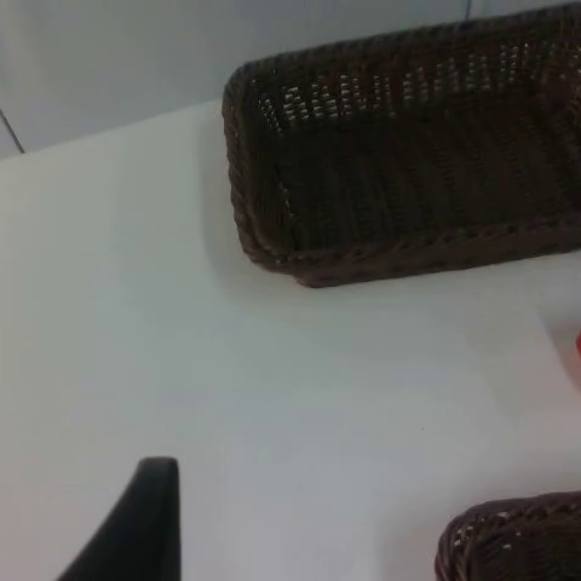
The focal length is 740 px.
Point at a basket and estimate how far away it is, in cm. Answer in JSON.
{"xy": [416, 151], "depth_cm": 56.5}
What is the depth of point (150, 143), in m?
0.634
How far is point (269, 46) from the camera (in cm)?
61.3
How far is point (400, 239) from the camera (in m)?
0.461
